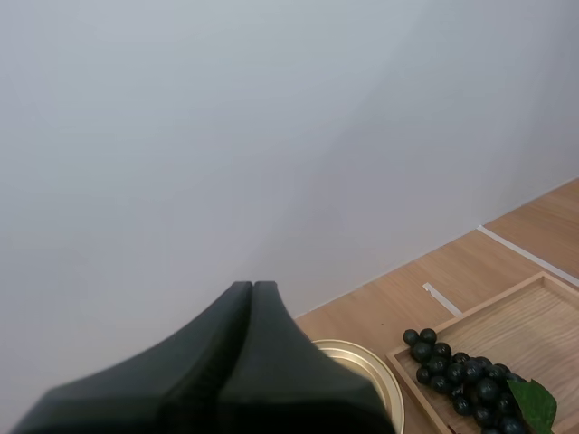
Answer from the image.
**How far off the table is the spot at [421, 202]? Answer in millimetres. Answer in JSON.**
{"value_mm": 107}

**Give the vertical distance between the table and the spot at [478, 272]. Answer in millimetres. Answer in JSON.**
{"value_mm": 0}

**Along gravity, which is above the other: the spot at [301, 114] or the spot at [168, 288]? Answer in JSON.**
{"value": "spot at [301, 114]"}

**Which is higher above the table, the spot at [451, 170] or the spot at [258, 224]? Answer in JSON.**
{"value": "spot at [258, 224]"}

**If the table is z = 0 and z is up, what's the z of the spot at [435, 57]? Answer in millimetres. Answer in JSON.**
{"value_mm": 320}

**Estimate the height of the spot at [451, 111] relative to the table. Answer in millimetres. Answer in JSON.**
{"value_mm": 237}

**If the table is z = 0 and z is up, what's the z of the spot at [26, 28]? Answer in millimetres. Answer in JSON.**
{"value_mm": 477}

